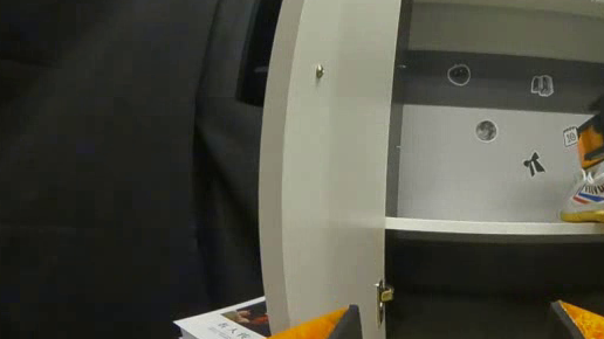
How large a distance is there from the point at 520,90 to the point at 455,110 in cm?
12.9

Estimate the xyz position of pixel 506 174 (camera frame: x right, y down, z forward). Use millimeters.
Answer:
(362, 14, 596)

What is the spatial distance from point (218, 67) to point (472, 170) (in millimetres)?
667

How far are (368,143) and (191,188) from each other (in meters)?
0.663

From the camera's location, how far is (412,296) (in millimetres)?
579

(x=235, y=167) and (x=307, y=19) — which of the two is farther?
(x=235, y=167)

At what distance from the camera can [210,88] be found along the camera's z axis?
90.7 centimetres

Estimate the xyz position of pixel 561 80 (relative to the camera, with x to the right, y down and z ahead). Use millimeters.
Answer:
(457, -189, 538)

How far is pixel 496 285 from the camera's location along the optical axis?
57.0 centimetres

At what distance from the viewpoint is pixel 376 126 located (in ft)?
1.189

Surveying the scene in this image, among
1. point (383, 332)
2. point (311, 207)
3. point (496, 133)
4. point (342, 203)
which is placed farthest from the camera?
point (496, 133)

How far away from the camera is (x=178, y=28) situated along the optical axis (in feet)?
2.732

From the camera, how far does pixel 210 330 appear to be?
1.701ft

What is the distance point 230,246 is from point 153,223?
0.678 feet

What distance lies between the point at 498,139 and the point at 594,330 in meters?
0.581

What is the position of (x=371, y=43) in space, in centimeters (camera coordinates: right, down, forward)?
(5.7, -12.8, 31.8)

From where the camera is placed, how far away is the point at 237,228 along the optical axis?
0.898 meters

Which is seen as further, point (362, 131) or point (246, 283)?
point (246, 283)

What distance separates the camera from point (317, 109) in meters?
0.222

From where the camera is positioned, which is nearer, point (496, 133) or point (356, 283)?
point (356, 283)

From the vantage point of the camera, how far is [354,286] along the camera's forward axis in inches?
12.01

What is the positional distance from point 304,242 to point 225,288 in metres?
0.814

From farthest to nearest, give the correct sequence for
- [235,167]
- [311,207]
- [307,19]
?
[235,167] → [311,207] → [307,19]
